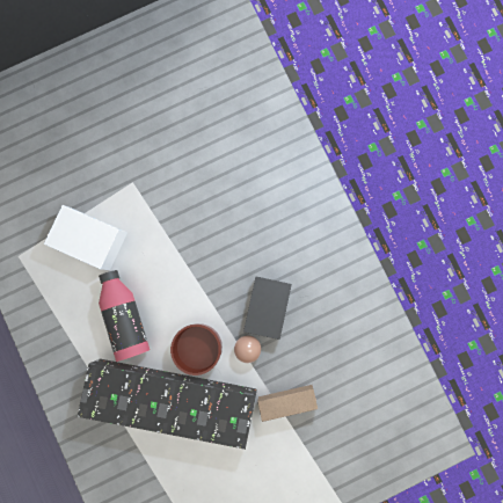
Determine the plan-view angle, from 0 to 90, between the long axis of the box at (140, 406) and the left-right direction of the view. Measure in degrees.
11

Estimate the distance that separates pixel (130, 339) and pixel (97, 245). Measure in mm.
154

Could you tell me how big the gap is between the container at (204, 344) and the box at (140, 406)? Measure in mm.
9

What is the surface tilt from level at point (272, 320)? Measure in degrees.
0

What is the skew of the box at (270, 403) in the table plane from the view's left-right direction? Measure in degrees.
12

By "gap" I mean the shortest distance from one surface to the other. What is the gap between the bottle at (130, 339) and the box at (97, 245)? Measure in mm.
7

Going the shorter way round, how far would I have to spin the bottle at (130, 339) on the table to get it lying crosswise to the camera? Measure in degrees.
72

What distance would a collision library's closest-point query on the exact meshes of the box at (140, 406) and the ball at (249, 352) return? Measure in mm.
40

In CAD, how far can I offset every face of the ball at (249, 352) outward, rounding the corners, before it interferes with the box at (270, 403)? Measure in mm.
58

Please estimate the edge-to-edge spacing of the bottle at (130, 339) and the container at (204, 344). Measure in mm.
35

